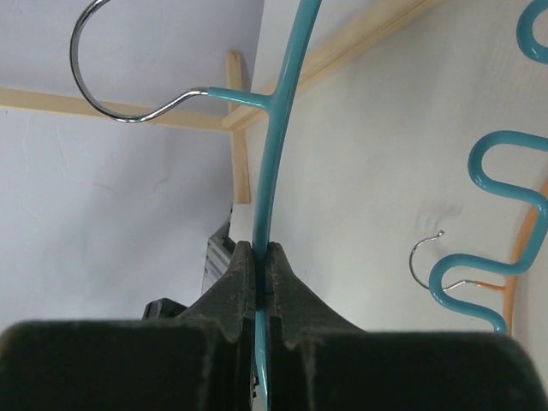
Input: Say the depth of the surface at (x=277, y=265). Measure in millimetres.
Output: The depth is 113 millimetres.
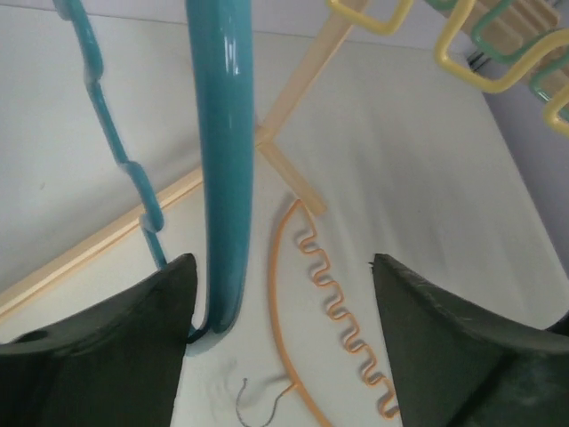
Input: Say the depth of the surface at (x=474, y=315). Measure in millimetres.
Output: The depth is 86 millimetres.
